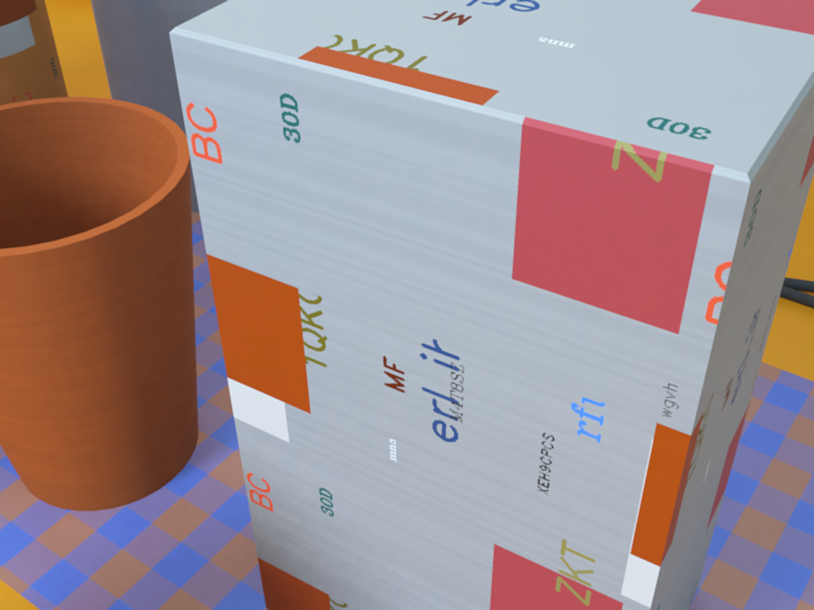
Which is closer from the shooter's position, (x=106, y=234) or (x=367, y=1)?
(x=367, y=1)

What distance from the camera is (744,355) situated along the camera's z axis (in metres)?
0.180

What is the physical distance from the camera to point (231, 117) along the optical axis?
165 mm

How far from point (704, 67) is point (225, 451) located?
20.5 centimetres

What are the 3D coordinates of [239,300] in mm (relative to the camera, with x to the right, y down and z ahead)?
(-33, -1, 192)

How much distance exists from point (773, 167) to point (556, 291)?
3.5 centimetres

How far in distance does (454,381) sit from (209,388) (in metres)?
0.175

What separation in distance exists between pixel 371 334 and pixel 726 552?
0.150m

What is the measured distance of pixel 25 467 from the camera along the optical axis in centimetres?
27.9

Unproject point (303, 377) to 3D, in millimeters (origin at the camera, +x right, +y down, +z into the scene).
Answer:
(-21, 14, 195)

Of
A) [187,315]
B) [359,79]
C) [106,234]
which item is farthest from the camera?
[187,315]

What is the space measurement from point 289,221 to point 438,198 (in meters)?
0.033

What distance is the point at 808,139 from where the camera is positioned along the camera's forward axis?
6.34 inches

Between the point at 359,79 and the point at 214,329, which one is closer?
the point at 359,79

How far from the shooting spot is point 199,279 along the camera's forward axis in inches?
14.86

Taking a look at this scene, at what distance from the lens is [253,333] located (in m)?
0.196

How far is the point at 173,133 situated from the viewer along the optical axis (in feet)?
0.860

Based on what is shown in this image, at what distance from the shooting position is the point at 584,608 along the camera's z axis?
18.7cm

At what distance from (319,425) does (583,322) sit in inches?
2.84

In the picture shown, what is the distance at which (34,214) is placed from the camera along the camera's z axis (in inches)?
11.46

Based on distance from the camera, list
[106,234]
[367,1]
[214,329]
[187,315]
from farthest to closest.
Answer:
[214,329] → [187,315] → [106,234] → [367,1]

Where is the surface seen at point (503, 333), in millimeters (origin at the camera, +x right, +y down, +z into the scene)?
(16, 5, 159)
